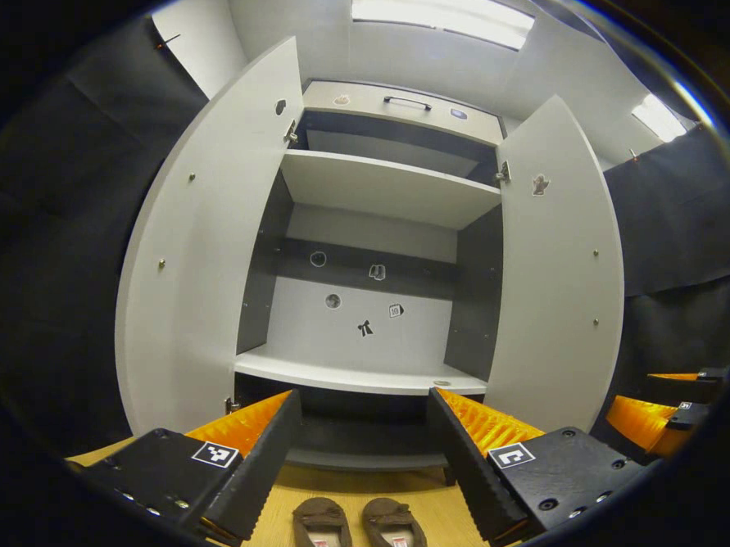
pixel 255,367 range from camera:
409 mm
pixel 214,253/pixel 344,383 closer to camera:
pixel 214,253
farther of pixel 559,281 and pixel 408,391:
pixel 408,391
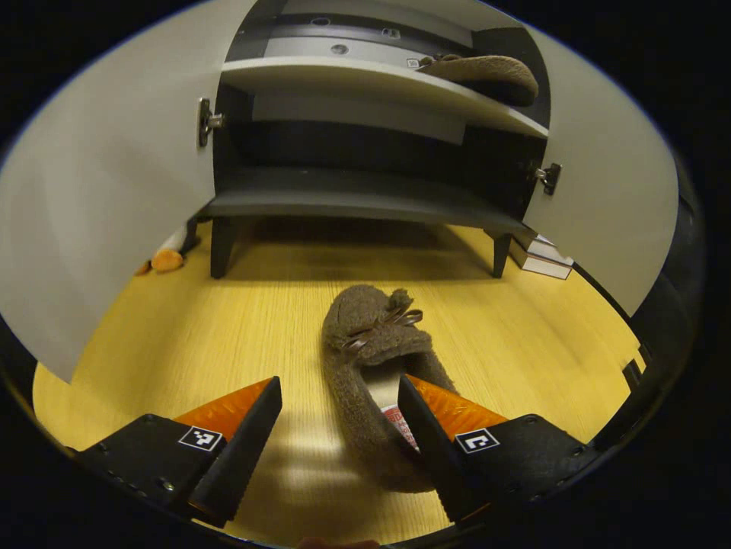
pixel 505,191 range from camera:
361 mm
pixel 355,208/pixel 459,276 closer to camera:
pixel 355,208
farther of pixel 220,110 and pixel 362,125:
pixel 362,125
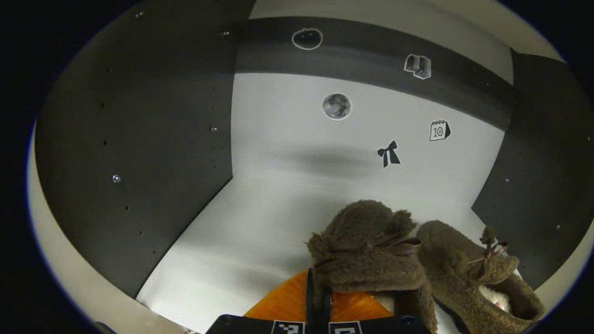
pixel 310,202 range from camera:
319 mm
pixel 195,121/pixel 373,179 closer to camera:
pixel 195,121
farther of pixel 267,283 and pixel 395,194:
pixel 395,194
